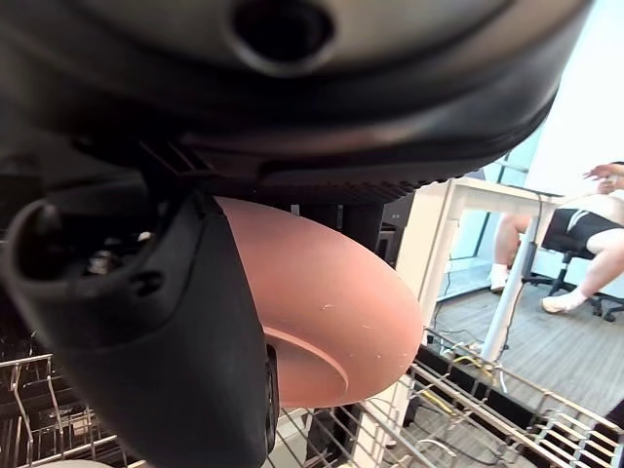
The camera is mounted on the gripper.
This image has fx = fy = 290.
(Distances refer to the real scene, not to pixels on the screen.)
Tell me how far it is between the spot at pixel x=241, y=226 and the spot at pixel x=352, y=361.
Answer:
approximately 65 mm
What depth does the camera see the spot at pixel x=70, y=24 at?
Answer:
approximately 37 mm
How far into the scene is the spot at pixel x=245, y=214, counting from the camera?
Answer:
approximately 85 mm
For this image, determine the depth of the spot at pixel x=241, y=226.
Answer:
approximately 84 mm
